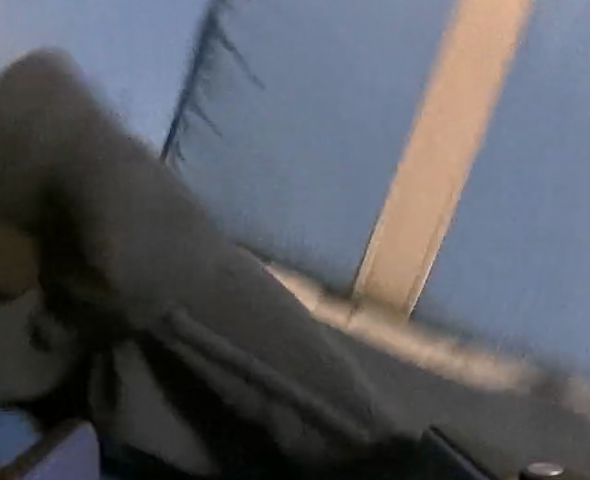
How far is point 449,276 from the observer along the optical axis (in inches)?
16.59

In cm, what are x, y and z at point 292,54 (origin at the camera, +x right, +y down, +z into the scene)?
(-0.1, -12.2, 44.1)

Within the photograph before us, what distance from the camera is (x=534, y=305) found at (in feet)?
1.347

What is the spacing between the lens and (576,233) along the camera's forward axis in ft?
1.319

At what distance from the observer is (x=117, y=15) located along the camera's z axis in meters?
0.456

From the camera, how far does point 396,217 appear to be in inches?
16.77

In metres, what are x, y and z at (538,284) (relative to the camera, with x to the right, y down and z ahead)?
(0.152, 0.026, 0.409)

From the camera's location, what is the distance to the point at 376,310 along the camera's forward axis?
0.438 metres

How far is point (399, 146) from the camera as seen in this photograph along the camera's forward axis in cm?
42.4

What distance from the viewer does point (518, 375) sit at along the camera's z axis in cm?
42.2

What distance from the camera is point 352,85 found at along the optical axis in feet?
1.413

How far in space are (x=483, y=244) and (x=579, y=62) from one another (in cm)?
13.3

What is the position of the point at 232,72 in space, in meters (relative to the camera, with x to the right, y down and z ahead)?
(-0.042, -0.114, 0.456)
